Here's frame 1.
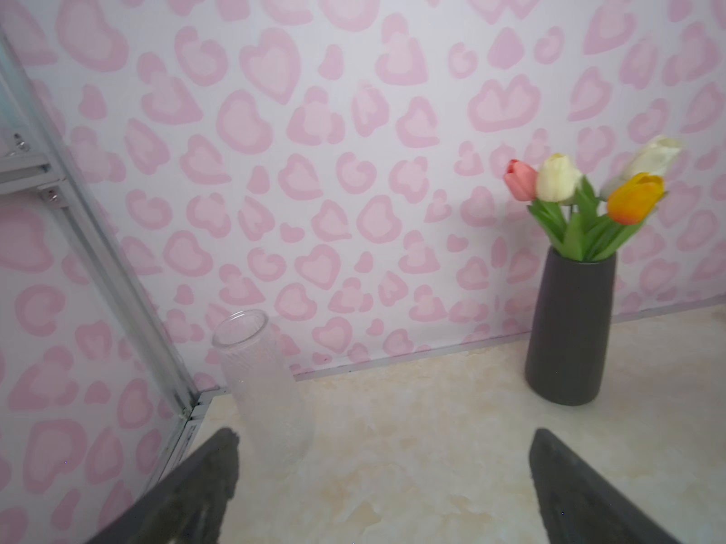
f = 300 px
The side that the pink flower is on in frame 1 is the right.
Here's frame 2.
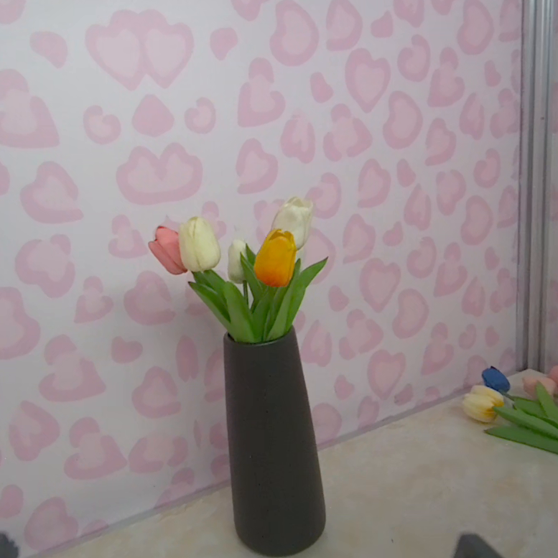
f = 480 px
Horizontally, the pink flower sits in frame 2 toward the left.
